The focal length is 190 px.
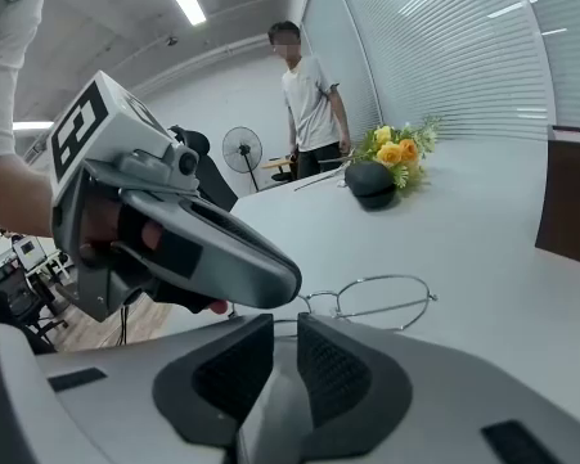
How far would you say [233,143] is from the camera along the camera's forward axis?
3120 millimetres

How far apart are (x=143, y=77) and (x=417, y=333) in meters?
4.353

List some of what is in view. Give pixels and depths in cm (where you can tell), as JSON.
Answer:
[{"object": "person", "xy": [309, 99]}, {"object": "rims", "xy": [385, 294], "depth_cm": 14.9}]

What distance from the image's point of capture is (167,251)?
3.18 inches

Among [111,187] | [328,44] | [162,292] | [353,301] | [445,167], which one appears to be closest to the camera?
[111,187]

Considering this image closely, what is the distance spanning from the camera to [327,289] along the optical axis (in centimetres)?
17.7

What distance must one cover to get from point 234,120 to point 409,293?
3.781 m

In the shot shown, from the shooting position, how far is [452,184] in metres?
0.284

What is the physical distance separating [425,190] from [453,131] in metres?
0.772

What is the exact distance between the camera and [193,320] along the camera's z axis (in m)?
0.181

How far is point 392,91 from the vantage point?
3.239ft

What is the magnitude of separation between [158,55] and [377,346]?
14.227 feet

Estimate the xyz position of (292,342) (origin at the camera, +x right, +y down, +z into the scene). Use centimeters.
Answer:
(0.2, 8.3, 13.6)

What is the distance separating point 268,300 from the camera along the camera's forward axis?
0.329 ft

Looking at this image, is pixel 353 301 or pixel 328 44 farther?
pixel 328 44

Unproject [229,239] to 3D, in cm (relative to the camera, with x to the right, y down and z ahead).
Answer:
(-3.1, 0.4, 9.7)

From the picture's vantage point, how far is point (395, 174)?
29.3 centimetres

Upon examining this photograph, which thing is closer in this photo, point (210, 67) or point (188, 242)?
point (188, 242)
